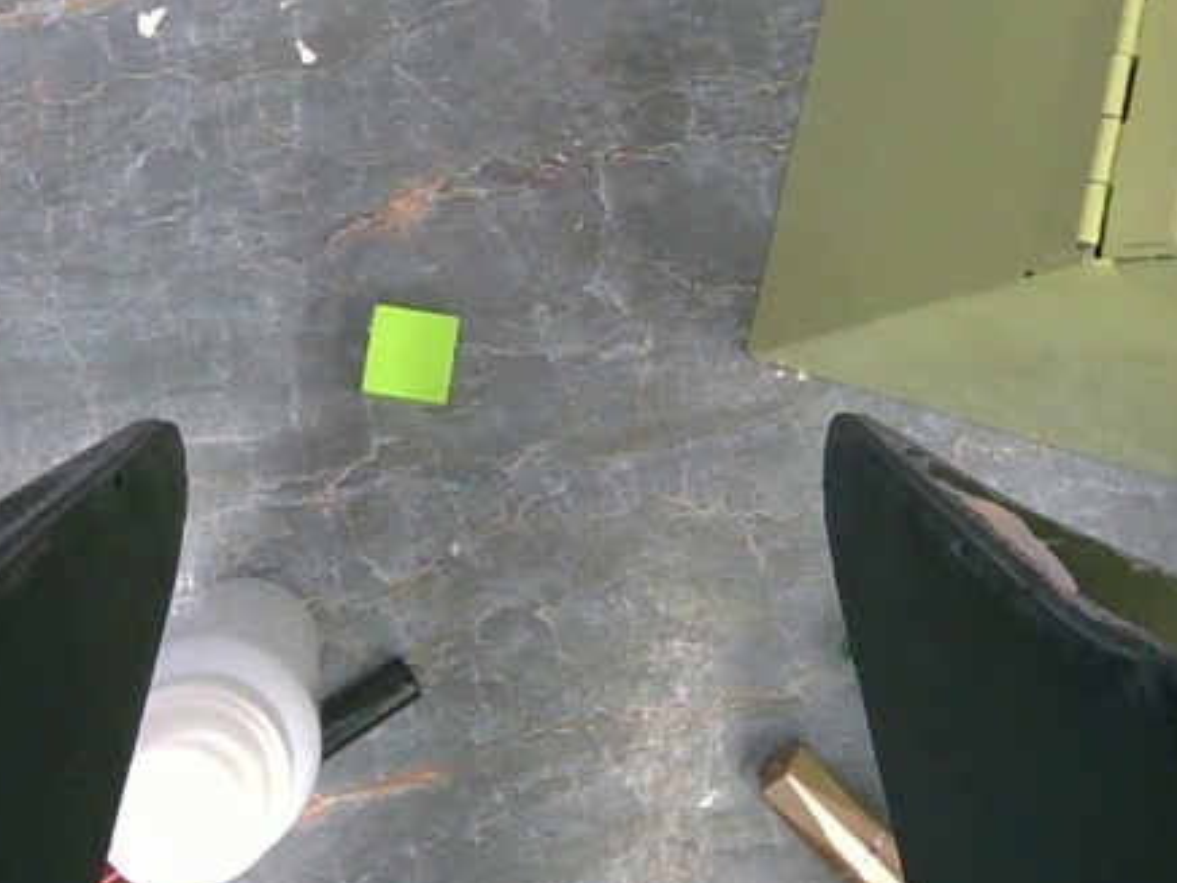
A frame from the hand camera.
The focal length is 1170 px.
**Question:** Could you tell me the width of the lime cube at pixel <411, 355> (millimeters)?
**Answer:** 26

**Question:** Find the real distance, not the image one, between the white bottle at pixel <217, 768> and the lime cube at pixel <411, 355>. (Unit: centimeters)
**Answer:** 15.3

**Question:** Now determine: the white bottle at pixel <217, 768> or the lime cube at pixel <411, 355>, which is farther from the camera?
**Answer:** lime cube

